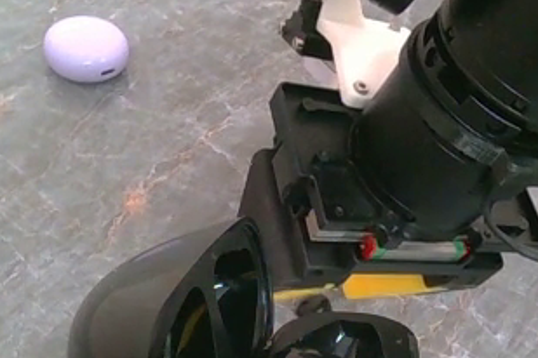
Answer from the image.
How wide does the pale lavender charging case @ column 82, row 46 measure?
=> roughly 4.7 cm
Could you work out the distance between the lid @ column 171, row 332 and the pale lavender charging case @ column 82, row 46?
=> roughly 37.1 cm
If you measured from the camera, would the pale lavender charging case @ column 82, row 46 or the lid @ column 171, row 332 be closer?
=> the lid
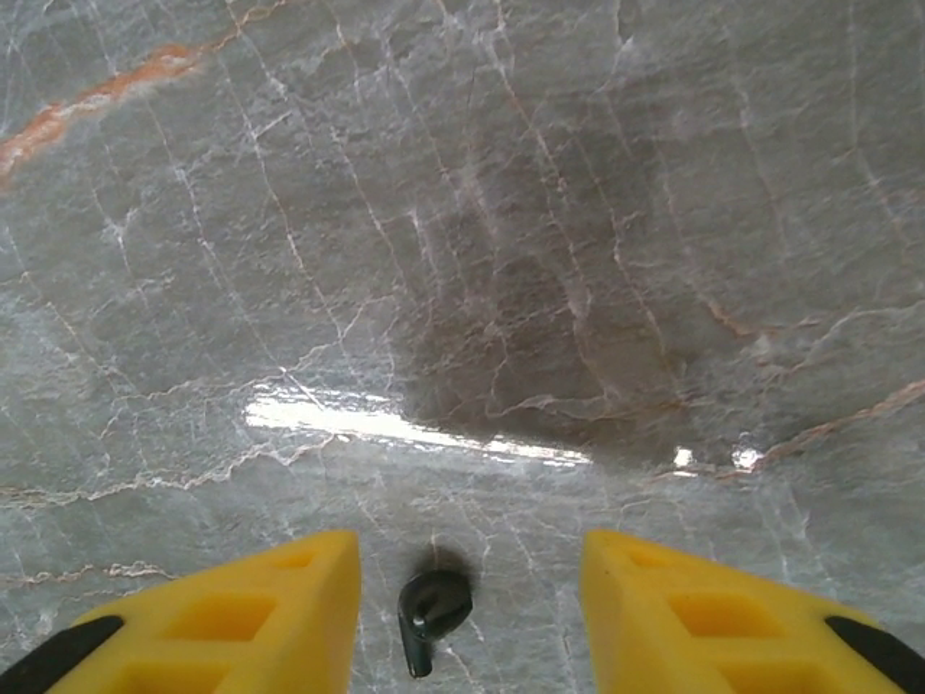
How wide does the black earbud @ column 435, row 600 measure?
=> roughly 1.3 cm
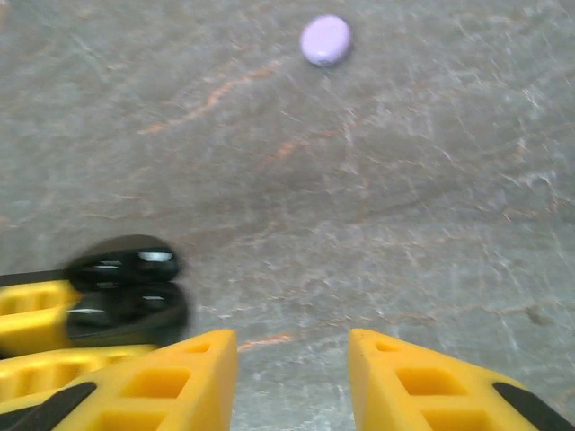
How wide does the pale lavender oval case @ column 326, row 38 measure?
=> roughly 4.9 cm
